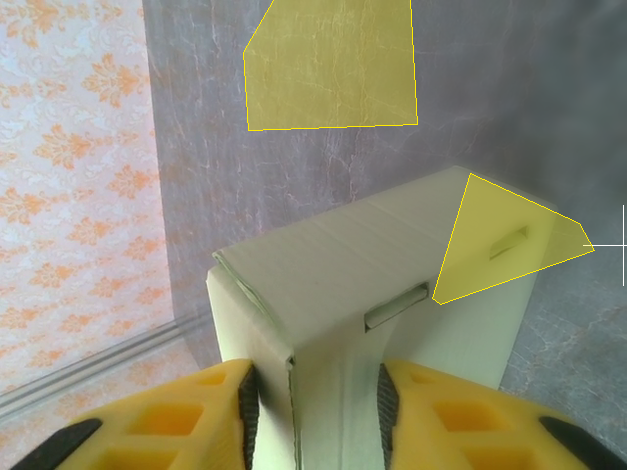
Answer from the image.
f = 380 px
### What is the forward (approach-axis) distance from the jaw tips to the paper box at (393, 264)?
Roughly 1.2 cm.

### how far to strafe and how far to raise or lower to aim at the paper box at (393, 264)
Right 1.8 cm and up 2.4 cm.

